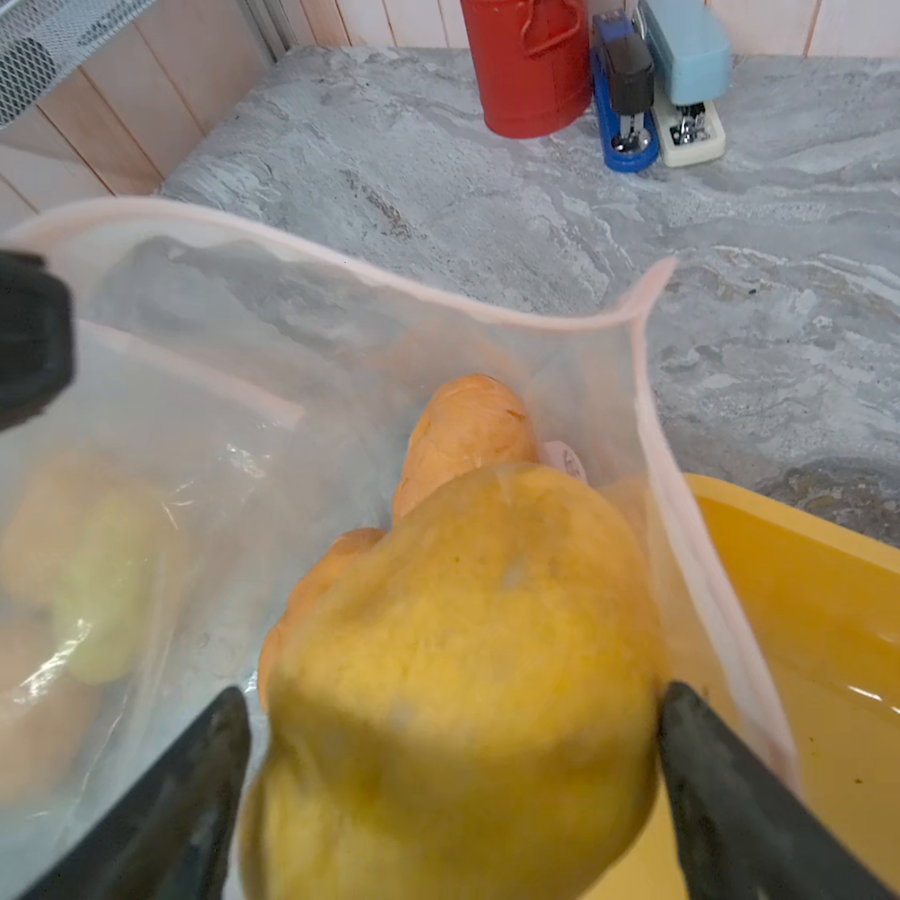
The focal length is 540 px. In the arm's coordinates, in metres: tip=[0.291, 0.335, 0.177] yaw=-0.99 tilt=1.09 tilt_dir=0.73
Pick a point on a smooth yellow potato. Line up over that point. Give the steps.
Smooth yellow potato: at (470, 672)
Spot straight below the gripper: (461, 718)
Gap right in the picture ≈ 0.006 m
Gap up in the picture ≈ 0.003 m
Picture right, in the arm's axes = (cos(yaw), sin(yaw)) = (cos(-0.99), sin(-0.99)) = (0.549, -0.836)
Picture up, in the arm's axes = (-sin(yaw), cos(yaw)) = (0.836, 0.549)
Move = gap right · picture right + gap up · picture up = 0.006 · (0.549, -0.836) + 0.003 · (0.836, 0.549) = (0.006, -0.003) m
New position = tip + move = (0.291, 0.335) + (0.006, -0.003) = (0.297, 0.332) m
Length of the move = √(0.006² + (-0.003)²) = 0.007 m
Lined up before the move (within 0.02 m)? 0.007 < 0.02, so yes
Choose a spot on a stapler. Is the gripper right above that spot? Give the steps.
Stapler: at (680, 27)
Spot straight below the gripper: (461, 718)
Gap right in the picture ≈ 0.125 m
Gap up in the picture ≈ 0.394 m
Picture right, in the arm's axes = (cos(yaw), sin(yaw)) = (cos(-0.99), sin(-0.99)) = (0.549, -0.836)
Picture up, in the arm's axes = (-sin(yaw), cos(yaw)) = (0.836, 0.549)
Move = gap right · picture right + gap up · picture up = 0.125 · (0.549, -0.836) + 0.394 · (0.836, 0.549) = (0.398, 0.112) m
New position = tip + move = (0.291, 0.335) + (0.398, 0.112) = (0.689, 0.447) m
Length of the move = √(0.398² + 0.112²) = 0.413 m
Lined up (within 0.02 m)? 0.413 ≥ 0.02, so no
